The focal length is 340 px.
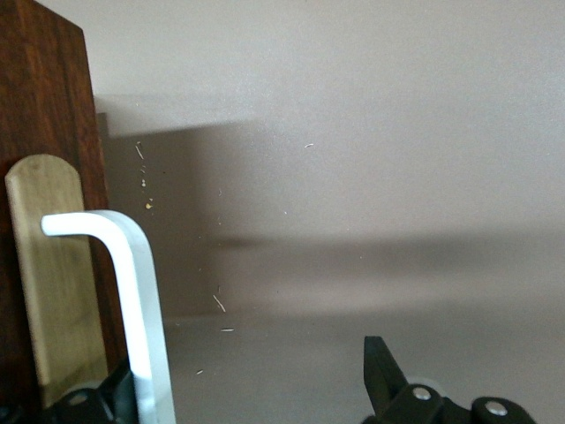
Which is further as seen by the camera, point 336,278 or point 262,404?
point 262,404

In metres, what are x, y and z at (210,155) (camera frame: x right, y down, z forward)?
(-0.061, -0.049, 0.278)

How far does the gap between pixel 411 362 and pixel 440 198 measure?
0.14 m

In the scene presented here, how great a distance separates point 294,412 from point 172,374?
0.11m

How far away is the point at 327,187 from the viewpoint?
0.27 m

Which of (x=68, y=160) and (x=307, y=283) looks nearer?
(x=68, y=160)

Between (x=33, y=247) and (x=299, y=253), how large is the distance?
0.627 feet

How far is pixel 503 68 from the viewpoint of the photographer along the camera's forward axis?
24.3cm

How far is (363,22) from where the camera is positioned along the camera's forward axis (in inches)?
9.86

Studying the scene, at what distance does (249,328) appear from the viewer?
0.961 ft

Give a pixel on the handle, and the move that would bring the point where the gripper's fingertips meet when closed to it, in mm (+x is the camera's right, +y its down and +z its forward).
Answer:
(142,299), offset (-37, -34, -51)

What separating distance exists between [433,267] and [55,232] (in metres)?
0.25

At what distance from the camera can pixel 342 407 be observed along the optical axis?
292 mm

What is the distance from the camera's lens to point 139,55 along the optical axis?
0.898ft

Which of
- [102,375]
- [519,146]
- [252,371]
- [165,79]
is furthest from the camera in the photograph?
[252,371]

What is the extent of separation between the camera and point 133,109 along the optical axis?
28.0 centimetres

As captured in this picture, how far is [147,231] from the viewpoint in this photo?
0.960 ft

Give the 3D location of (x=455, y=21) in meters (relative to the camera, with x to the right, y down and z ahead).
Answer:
(0.122, -0.139, 0.243)
